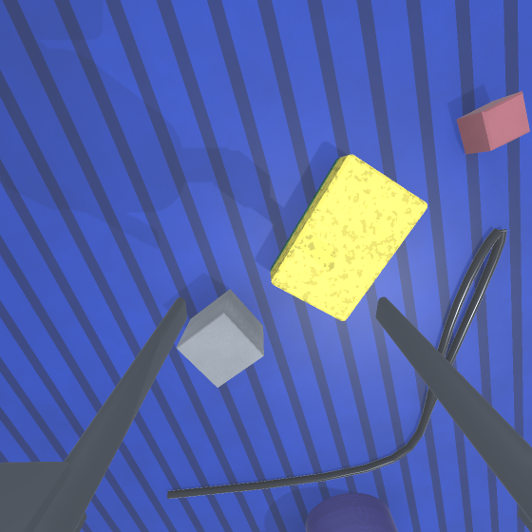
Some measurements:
Where is the block at pixel (222, 339) left-right relative to the gripper fingers, and how far? Roughly is fine.
Estimate: 0.04m left.
Distance from the jaw tips to the cube at pixel (494, 123) along the approach axis? Roughly is fine.
It's 0.05m.
If the end effector travels 0.013m straight along where it's pointed, does it stop short of the block at pixel (222, 339)? Return a boolean.
True
how far should the hand go to the side and up or down to be in front of the cube at pixel (494, 123)
Roughly is fine.
0.12m right and 0.09m up, roughly.
